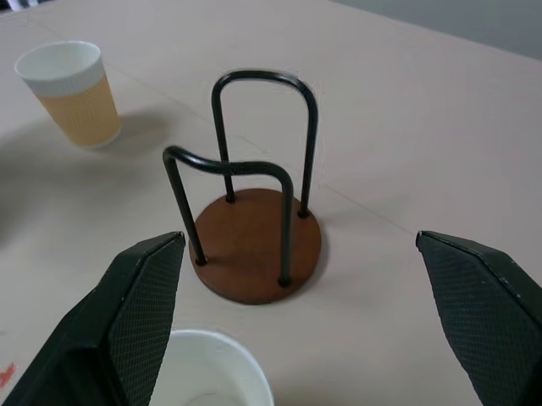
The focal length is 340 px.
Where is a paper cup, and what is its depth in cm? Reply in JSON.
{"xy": [85, 89], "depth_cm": 30.7}
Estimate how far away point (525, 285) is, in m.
0.066
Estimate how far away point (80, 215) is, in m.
0.295
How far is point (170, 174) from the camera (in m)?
0.173
